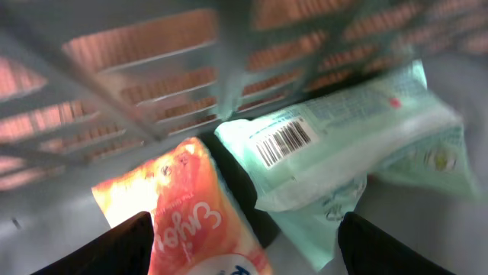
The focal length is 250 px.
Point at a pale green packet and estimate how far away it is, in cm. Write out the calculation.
Pixel: (307, 149)
Endpoints: (256, 203), (451, 109)
Size in the image = √((451 - 256)² + (203 - 109)²) = 216 px
Physical size ≈ 10.4 cm
Depth = focal length · physical size / size in the image = 250 · 10.4 / 216 = 12.0 cm
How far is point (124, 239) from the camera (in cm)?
7.4
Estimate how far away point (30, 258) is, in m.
0.13
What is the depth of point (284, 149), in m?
0.11
